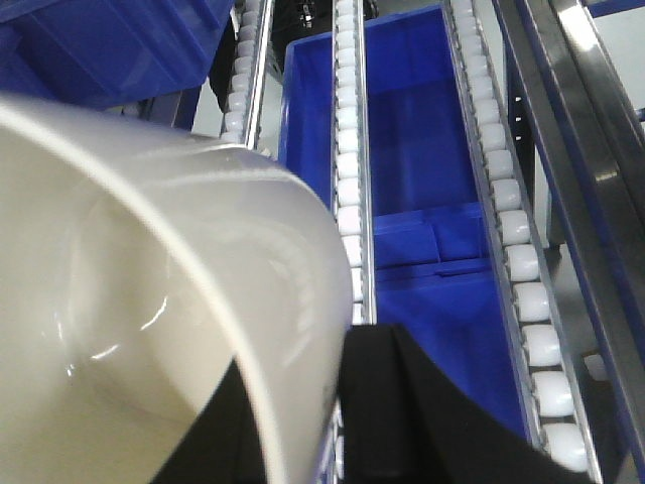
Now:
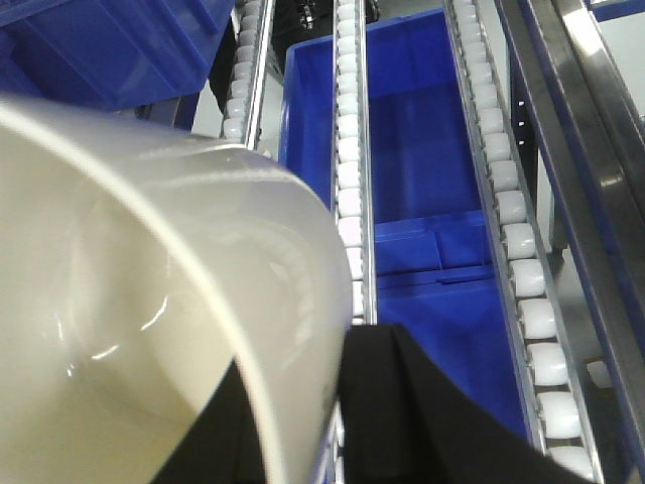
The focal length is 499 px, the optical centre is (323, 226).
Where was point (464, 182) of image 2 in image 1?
[461, 176]
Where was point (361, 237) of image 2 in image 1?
[360, 226]
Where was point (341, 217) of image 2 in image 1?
[340, 206]
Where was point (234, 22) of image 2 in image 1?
[233, 21]
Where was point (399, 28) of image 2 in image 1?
[397, 25]
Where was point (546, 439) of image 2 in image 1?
[540, 417]
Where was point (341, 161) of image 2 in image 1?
[340, 152]
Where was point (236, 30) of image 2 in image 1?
[235, 28]
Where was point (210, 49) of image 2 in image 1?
[211, 44]
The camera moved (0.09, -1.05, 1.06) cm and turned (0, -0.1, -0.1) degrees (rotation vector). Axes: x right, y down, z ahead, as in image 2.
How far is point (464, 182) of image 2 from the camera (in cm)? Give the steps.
In image 1: (461, 176)
Lens distortion: small
Corrected for the turn = (461, 176) rotated by (0, 0.1, 0.1) degrees = (462, 176)
Shift in y = 176 - 182 = -6 px, too small to triangulate
Depth by eye ≈ 87.9 cm
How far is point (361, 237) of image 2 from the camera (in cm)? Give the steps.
In image 1: (360, 226)
Lens distortion: small
Corrected for the turn = (360, 226) rotated by (0, 0.1, 0.1) degrees = (361, 226)
Shift in y = 226 - 237 = -11 px
Pixels from centre = 226 - 226 = 0 px
Depth = (focal length * move down - pixels from centre * move ahead) / shift = (499 * (-1.05) - 0 * 1.06) / (-11) = (-523.95 - 0) / (-11) = -523.95 / (-11) = 47.6 cm
